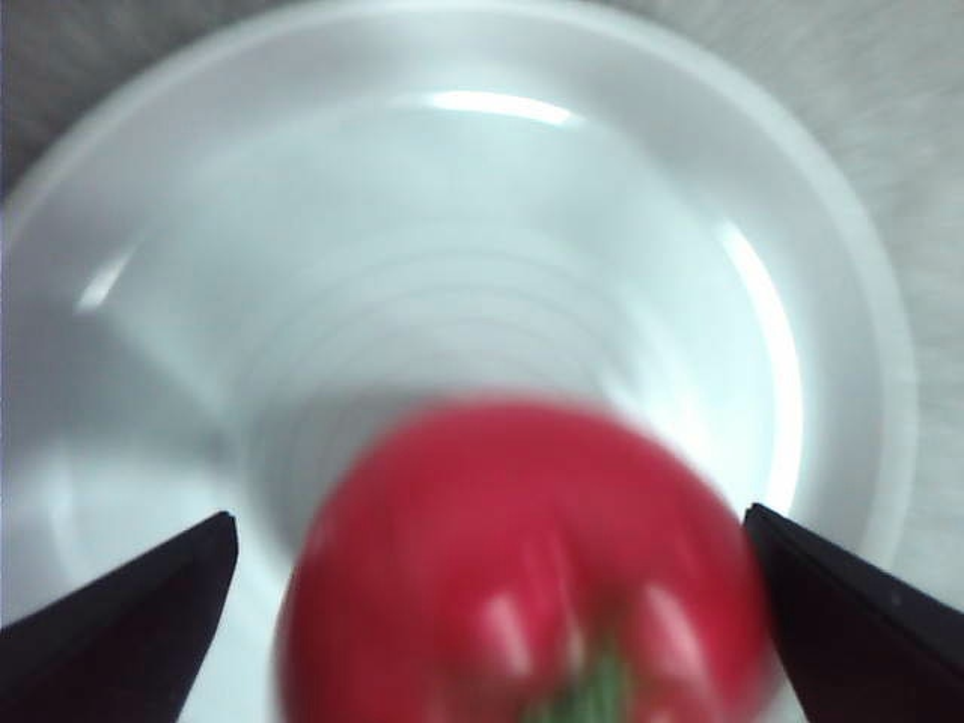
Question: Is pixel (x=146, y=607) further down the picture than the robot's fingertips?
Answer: Yes.

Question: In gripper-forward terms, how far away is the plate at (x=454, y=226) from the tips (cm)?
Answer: 3.0 cm more.

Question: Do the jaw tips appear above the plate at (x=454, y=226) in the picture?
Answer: No.

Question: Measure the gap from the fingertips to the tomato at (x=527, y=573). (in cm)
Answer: roughly 2.1 cm

